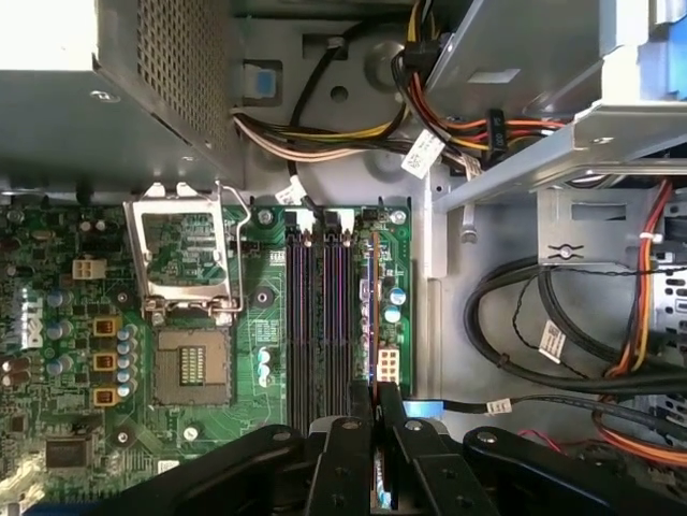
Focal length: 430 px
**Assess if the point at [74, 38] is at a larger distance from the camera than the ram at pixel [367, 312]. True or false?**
False

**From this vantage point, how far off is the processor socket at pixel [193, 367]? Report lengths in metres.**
0.226 metres

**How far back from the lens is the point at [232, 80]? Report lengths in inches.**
8.2 inches

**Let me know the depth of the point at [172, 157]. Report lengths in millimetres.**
157 millimetres

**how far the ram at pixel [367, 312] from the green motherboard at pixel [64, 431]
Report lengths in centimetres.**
17.3 centimetres

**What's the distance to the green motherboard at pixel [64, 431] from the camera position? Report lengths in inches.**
8.8 inches

